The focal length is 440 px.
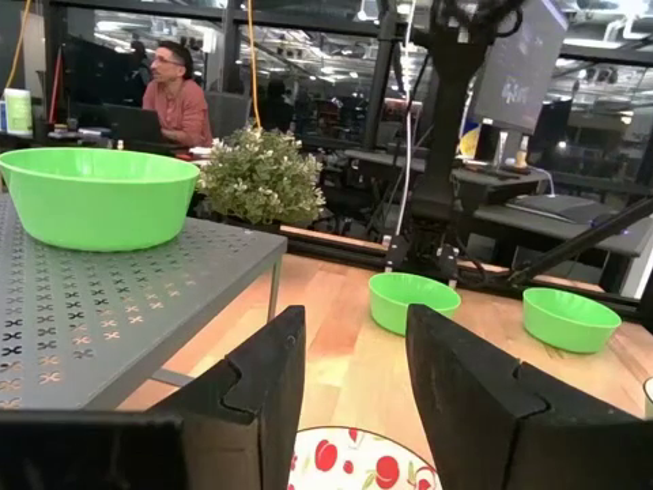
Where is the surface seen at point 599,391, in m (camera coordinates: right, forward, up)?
(0.295, 0.484, -0.159)

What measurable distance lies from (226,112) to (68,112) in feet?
5.442

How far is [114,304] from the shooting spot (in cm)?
20.6

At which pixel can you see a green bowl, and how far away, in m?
[98, 195], 0.262 m

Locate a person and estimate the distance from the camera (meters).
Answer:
(177, 94), 2.357 meters

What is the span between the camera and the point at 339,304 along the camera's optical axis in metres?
0.606

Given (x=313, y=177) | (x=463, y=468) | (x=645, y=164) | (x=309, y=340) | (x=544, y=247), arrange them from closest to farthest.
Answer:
(x=463, y=468), (x=309, y=340), (x=313, y=177), (x=544, y=247), (x=645, y=164)

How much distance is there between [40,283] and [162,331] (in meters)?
0.080

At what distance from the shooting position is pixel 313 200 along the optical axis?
65.8 centimetres

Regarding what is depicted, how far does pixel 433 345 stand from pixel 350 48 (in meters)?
3.266

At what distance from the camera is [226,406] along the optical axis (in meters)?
0.060

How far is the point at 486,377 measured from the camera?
6.8cm

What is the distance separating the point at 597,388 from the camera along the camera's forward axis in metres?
0.490

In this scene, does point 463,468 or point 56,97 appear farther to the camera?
point 56,97

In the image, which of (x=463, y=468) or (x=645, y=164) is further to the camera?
(x=645, y=164)

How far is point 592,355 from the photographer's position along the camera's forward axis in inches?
22.18

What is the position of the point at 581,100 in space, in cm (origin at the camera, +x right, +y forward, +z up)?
(143.0, 252.4, 81.4)

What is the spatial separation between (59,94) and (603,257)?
3.802 metres

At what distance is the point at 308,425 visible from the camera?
360 mm
